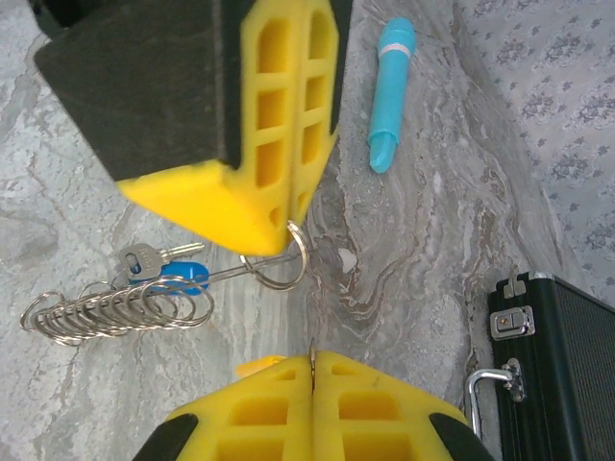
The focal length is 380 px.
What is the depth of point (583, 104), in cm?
54.9
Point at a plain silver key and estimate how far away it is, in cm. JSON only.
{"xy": [145, 257], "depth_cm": 22.7}
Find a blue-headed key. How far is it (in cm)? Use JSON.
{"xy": [184, 274], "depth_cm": 22.5}
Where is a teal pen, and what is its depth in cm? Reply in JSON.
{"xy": [389, 91], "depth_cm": 40.1}
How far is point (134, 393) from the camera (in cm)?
20.1
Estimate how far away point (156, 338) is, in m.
0.218
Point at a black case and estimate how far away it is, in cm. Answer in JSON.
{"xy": [567, 356], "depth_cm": 30.3}
